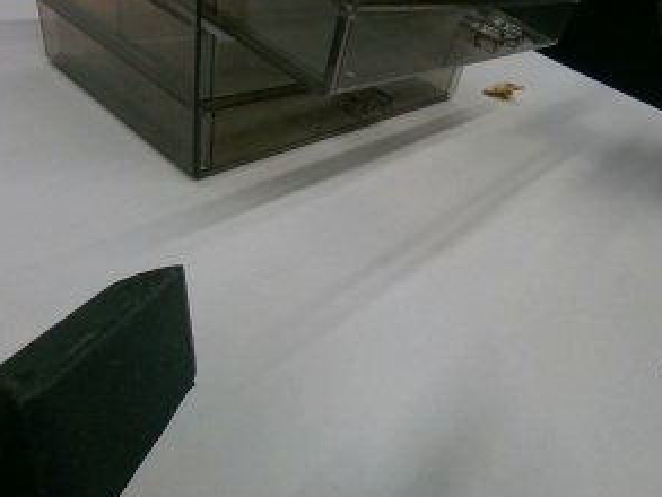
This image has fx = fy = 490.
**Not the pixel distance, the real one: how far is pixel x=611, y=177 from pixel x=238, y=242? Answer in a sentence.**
I'd say 10.8in.

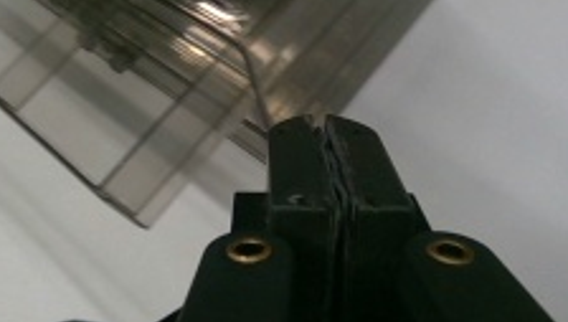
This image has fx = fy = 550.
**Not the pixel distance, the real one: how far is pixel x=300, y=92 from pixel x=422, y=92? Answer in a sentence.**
I'd say 3.1in.

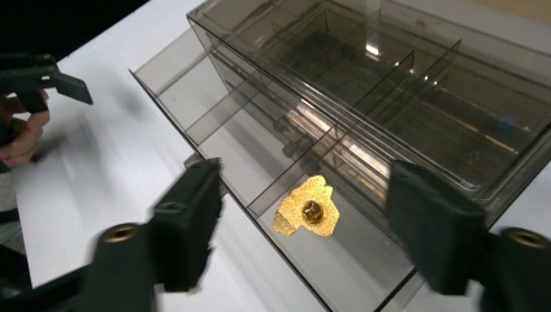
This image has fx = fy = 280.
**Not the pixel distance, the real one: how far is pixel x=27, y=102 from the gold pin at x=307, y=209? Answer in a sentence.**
I'd say 12.7in.

